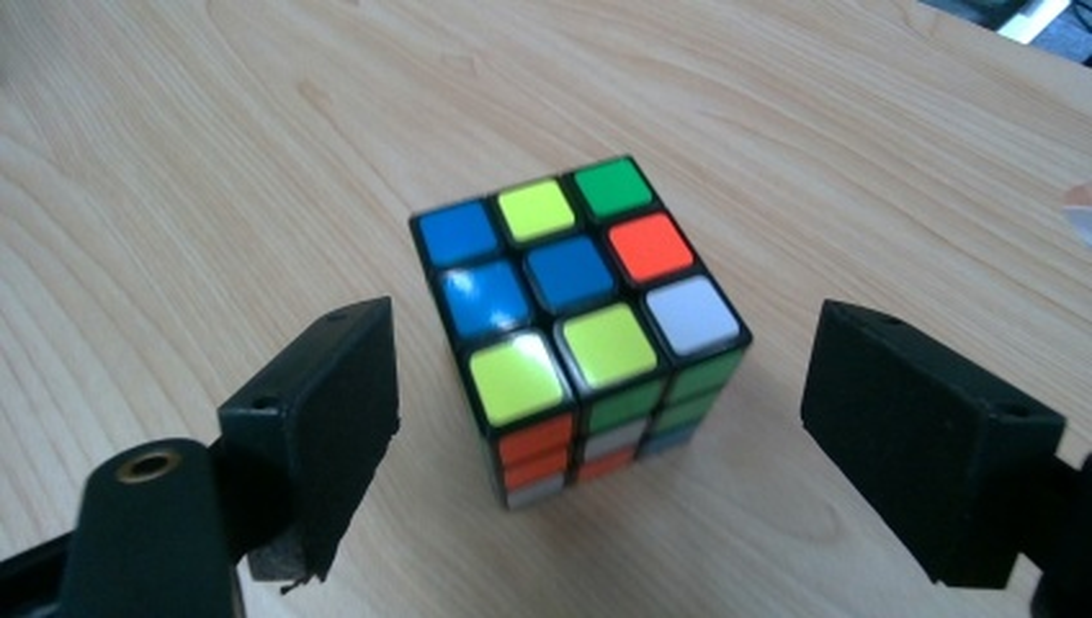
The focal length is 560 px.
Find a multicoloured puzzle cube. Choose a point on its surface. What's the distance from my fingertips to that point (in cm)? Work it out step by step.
Where the fingertips would meet: pixel (589, 341), depth: about 11.2 cm
Multicoloured puzzle cube: pixel (601, 336), depth: about 10.7 cm
Forward = object depth - fingertip depth = 10.7 - 11.2 = -0.5 cm
Right of the fingertips: about 0.2 cm
Down from the fingertips: about -0.1 cm
Distance = sqrt(forward^2 + right^2 + down^2) = sqrt((-0.5)^2 + 0.2^2 + (-0.1)^2) = 0.5 cm
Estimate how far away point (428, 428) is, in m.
0.157
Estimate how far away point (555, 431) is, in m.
0.106
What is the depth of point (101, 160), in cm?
21.5
